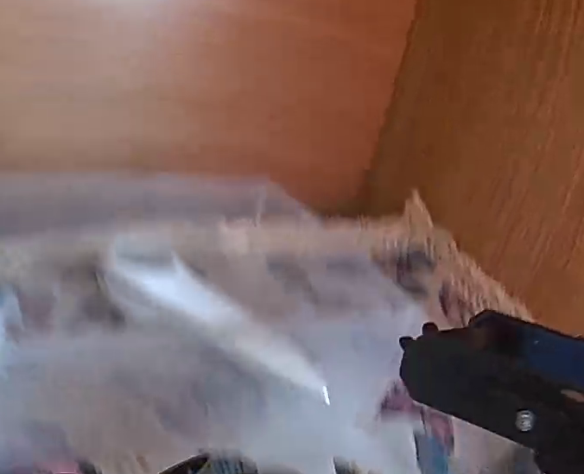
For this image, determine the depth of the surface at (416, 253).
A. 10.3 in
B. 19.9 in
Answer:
B.
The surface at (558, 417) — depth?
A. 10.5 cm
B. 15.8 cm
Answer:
A.
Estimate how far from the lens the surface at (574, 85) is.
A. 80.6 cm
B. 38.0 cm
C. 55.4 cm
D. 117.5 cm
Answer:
B.
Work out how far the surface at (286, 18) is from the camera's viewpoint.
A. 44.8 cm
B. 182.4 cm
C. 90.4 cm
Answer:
A.
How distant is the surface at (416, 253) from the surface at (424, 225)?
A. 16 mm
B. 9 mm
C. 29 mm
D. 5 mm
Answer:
C.
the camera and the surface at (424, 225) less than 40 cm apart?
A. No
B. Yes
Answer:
A.
